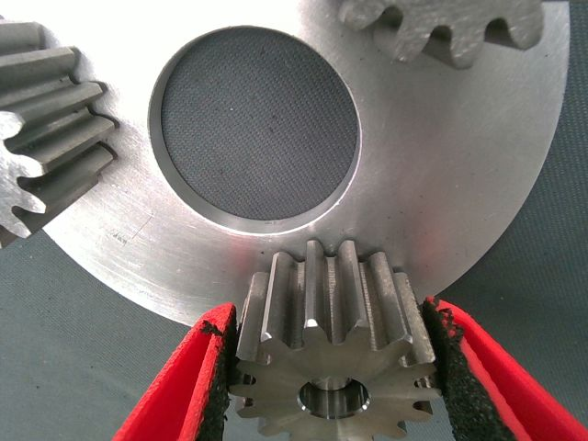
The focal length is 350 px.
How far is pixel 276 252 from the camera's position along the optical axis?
0.10m

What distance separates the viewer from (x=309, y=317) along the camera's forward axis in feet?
0.23

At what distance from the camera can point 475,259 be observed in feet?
0.32

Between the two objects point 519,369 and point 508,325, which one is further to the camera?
point 508,325

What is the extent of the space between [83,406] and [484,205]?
0.588 ft

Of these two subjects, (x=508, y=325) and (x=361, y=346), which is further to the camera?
(x=508, y=325)

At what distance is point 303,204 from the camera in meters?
0.10

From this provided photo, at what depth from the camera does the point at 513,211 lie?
91 mm

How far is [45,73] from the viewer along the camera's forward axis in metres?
0.07

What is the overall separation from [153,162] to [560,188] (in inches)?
4.06

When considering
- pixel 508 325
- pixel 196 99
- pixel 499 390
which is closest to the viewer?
pixel 499 390

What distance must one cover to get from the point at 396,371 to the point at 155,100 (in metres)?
0.08

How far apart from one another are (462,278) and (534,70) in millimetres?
60

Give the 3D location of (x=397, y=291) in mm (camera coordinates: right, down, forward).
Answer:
(23, 18, 83)

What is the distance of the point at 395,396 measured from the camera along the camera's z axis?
0.263 feet

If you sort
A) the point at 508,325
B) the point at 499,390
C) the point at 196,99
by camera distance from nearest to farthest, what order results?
the point at 499,390 < the point at 196,99 < the point at 508,325

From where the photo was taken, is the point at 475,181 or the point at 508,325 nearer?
the point at 475,181

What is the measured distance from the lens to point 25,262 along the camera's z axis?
113 millimetres

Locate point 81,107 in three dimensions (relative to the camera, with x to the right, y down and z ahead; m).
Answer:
(-0.049, -0.024, 0.078)

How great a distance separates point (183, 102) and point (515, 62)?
75 mm

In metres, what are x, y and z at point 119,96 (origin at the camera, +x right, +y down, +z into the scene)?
(-0.041, -0.027, 0.081)

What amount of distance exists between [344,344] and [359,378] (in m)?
0.01

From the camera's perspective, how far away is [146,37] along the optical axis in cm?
7.4
